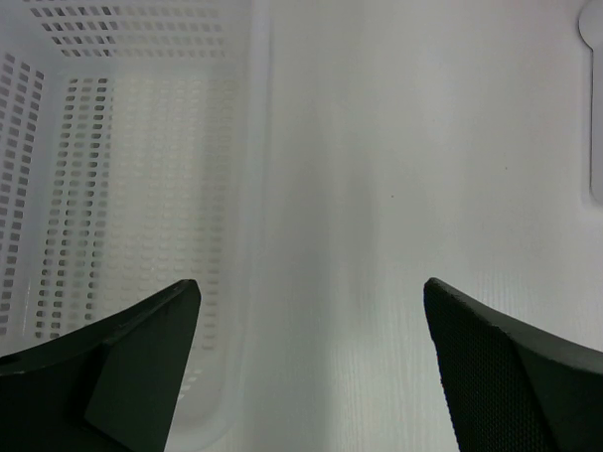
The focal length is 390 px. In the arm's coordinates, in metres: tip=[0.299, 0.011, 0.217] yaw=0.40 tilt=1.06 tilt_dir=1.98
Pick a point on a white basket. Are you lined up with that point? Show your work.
White basket: pixel (124, 106)
Going straight down, the gripper lands at: (313, 302)
Offset right in the picture ≈ -0.184 m
Offset up in the picture ≈ 0.187 m
Picture right, in the arm's axes = (cos(yaw), sin(yaw)) = (cos(0.40), sin(0.40)) = (0.921, 0.389)
Picture up, in the arm's axes = (-sin(yaw), cos(yaw)) = (-0.389, 0.921)
Move = offset right × picture right + offset up × picture up = -0.184 × (0.921, 0.389) + 0.187 × (-0.389, 0.921) = (-0.242, 0.101) m
Goal = tip + move = (0.299, 0.011) + (-0.242, 0.101) = (0.057, 0.112) m
Distance to move = √((-0.242)² + 0.101²) = 0.262 m
Lined up (within 0.02 m)? 0.262 ≥ 0.02, so no
